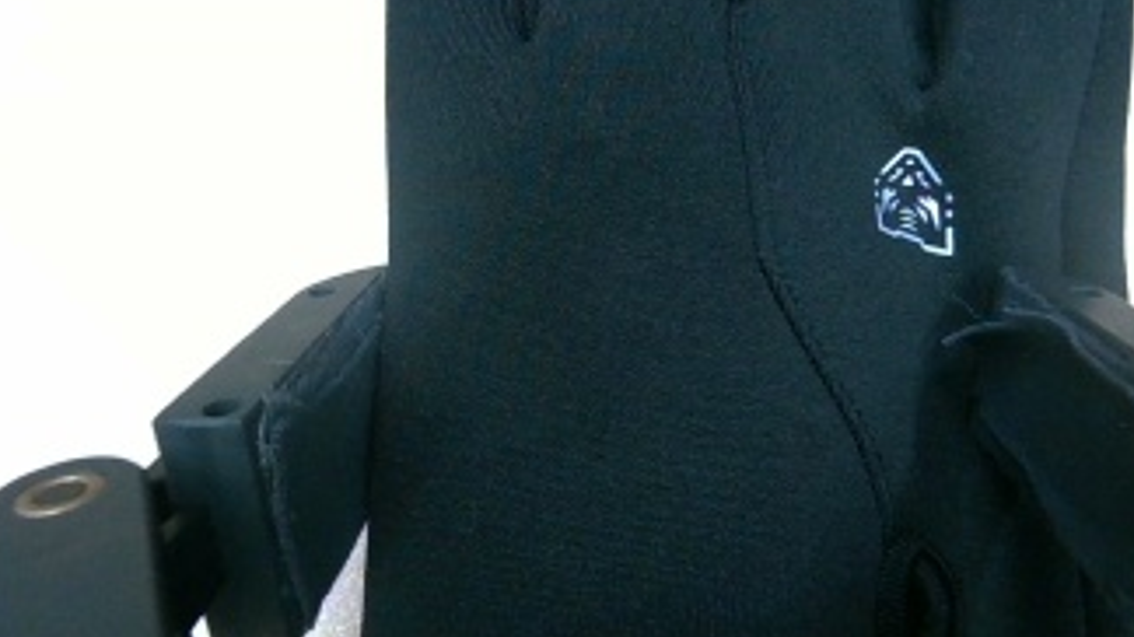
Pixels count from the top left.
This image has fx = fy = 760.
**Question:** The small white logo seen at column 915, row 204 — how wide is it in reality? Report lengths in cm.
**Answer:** I'd estimate 1.1 cm.

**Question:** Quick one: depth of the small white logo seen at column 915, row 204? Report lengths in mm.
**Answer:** 103 mm, roughly.

